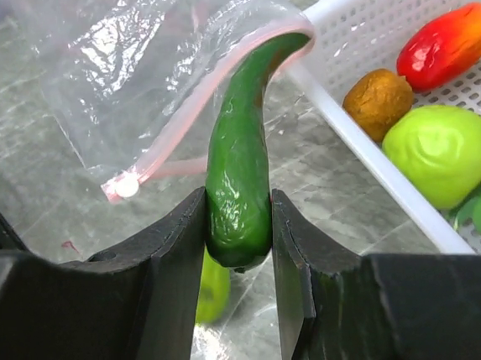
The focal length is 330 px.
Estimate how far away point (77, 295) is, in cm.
4.6
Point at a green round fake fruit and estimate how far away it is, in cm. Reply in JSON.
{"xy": [444, 148], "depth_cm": 22.2}
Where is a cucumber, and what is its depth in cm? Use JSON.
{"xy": [239, 236], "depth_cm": 12.2}
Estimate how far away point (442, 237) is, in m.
0.188
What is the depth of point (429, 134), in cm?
22.7
